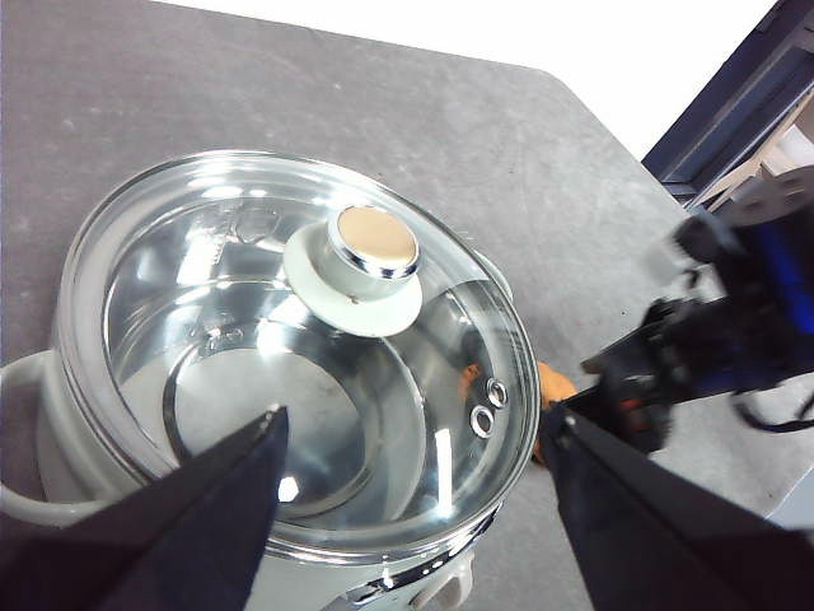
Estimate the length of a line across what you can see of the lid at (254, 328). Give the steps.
Physical size ≈ 23.2 cm
Edges: (77, 236), (522, 467)
Size in pixels = √((522 - 77)² + (467 - 236)²) = 501 px
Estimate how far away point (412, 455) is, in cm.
33.8
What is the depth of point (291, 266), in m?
0.263
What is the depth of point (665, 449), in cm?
56.8
